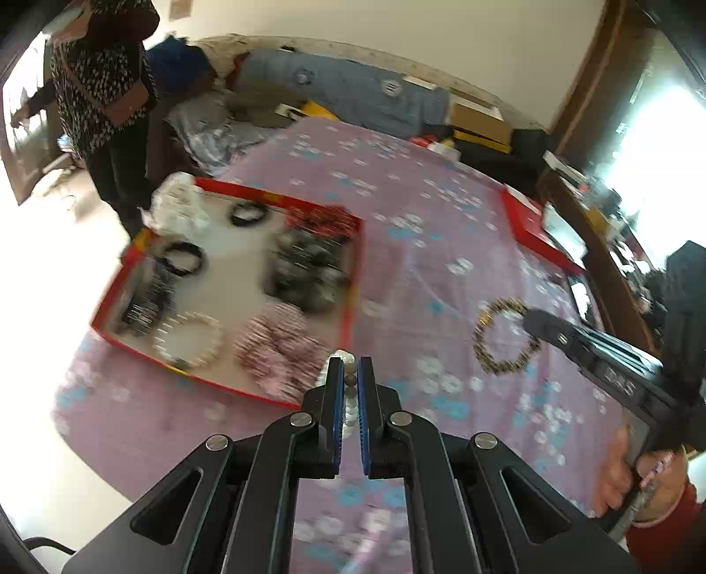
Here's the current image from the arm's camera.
**please estimate depth for pixel 156,425
A: 54 cm B: 31 cm C: 10 cm D: 18 cm**
D: 18 cm

**Could you estimate how far pixel 509,98 is from the camera?
A: 342 cm B: 206 cm C: 125 cm**
C: 125 cm

**Now find how far pixel 509,98 is from pixel 170,107.
A: 113 cm B: 221 cm**
B: 221 cm

**What's the as-the-crow-flies distance from pixel 364,96 to pixel 375,359?
A: 500 cm B: 346 cm C: 165 cm D: 239 cm**
C: 165 cm

**Calculate the distance from pixel 334,91 to pixel 156,425.
A: 361 cm B: 180 cm**
B: 180 cm

